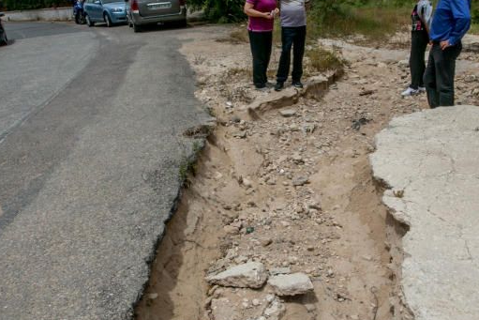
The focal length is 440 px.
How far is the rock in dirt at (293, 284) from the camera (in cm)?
276.6
